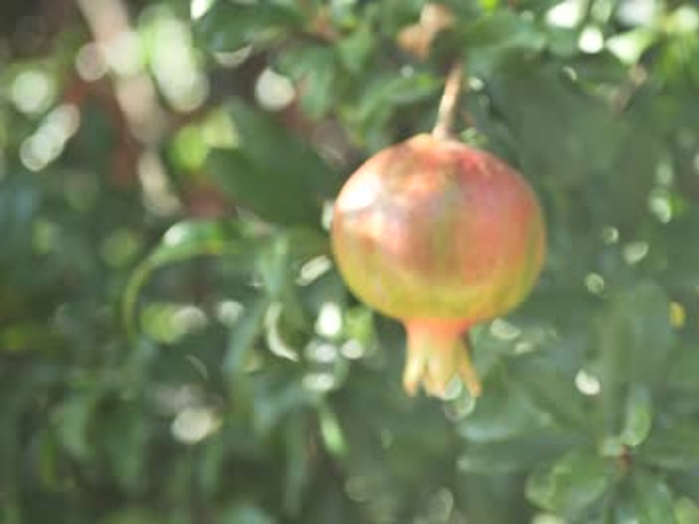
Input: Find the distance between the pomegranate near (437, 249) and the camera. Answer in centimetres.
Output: About 82.7 centimetres.
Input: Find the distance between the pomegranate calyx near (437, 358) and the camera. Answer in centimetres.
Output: About 85.8 centimetres.
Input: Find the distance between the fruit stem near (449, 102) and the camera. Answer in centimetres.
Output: About 89.2 centimetres.
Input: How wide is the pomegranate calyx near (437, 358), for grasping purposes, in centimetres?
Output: About 2.8 centimetres.
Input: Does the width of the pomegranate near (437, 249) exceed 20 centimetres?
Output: No.
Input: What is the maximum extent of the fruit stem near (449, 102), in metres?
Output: About 0.030 metres.
